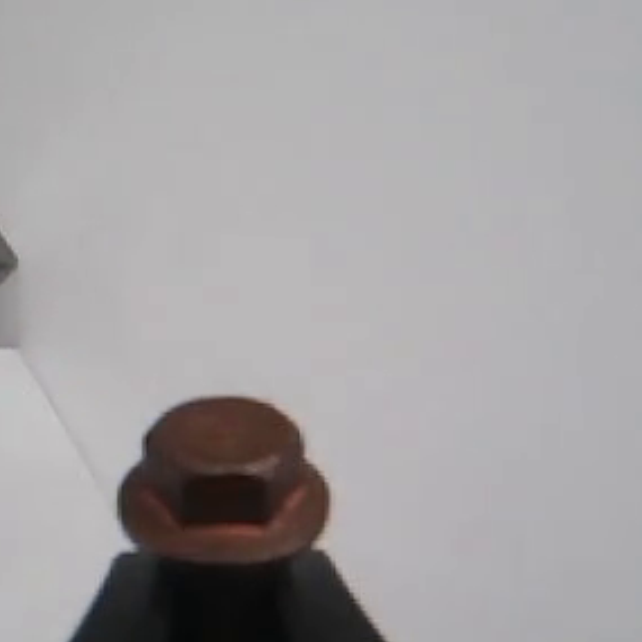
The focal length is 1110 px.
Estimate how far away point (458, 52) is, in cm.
80.2
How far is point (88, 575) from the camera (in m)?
0.78
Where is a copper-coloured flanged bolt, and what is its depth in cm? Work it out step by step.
Location: (226, 489)
Edges: (125, 480), (323, 480)
Size in pixels = 323 - 125 = 198 px
Actual size ≈ 1.9 cm
Depth = focal length × actual size / size in pixels = 1110 × 1.9 / 198 = 10.7 cm
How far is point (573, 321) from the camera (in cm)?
75.9
